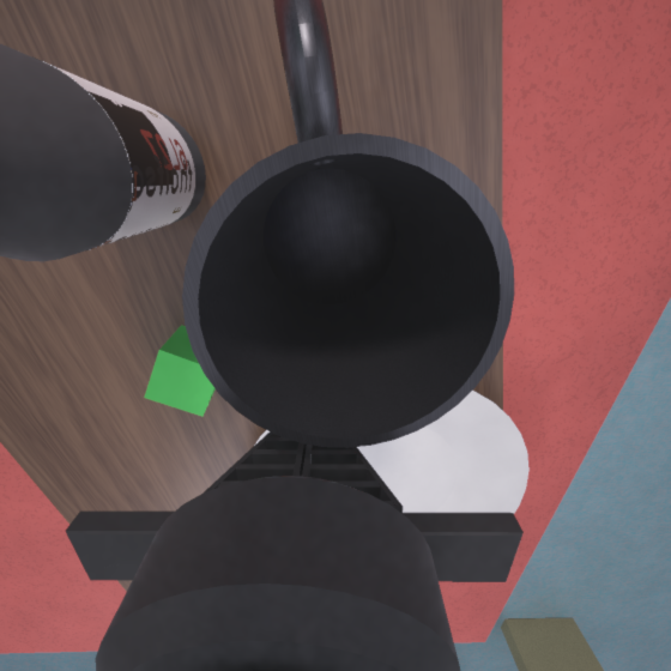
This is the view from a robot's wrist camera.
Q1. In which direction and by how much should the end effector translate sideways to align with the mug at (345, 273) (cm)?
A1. right 1.4cm

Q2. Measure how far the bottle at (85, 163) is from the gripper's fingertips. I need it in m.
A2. 0.102m

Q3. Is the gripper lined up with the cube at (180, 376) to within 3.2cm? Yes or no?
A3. no

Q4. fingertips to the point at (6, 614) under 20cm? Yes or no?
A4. no

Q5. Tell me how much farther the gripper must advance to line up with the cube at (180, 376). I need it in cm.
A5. 2.3cm

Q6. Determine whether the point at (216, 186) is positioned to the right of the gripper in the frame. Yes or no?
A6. no

